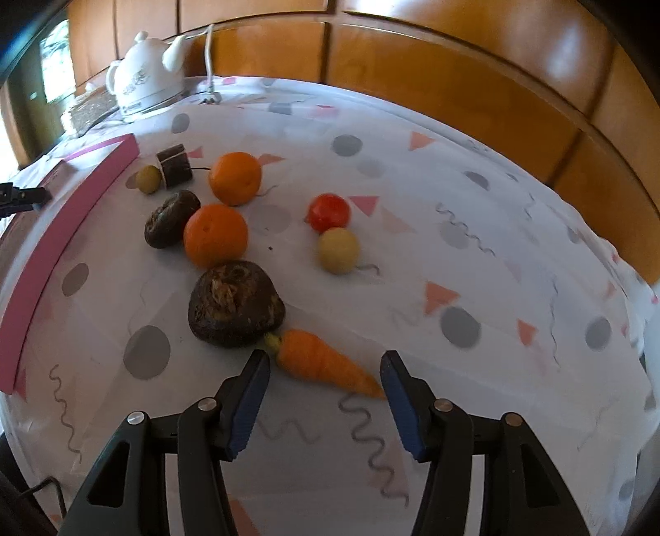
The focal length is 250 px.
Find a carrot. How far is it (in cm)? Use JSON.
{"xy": [303, 354], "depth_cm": 10.9}
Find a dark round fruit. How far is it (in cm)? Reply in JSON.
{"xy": [166, 224], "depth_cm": 12.8}
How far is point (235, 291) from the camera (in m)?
0.112
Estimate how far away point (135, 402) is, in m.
0.095
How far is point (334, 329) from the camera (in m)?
0.134
